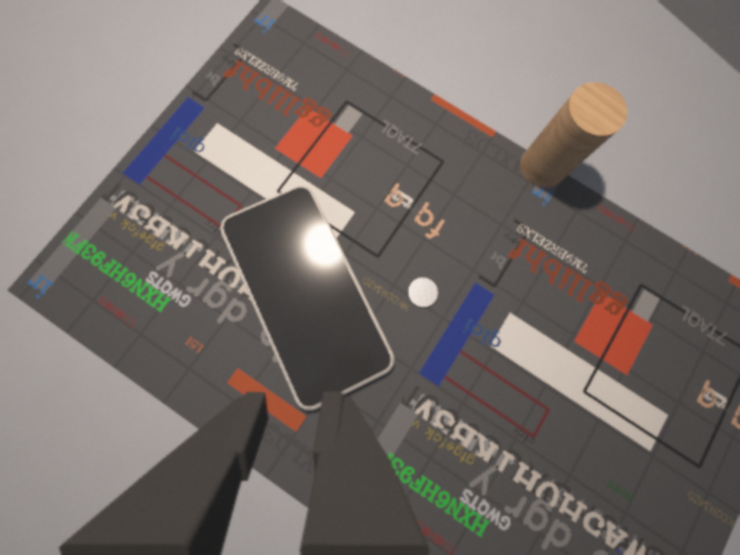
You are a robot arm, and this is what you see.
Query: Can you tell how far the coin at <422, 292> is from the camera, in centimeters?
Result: 28.7
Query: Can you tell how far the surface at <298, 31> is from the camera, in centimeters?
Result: 32.6
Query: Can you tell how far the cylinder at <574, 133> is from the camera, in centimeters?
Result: 24.4
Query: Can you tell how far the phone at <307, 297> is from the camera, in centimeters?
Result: 27.7
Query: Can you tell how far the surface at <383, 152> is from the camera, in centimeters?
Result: 30.9
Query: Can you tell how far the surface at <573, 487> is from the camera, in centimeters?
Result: 26.7
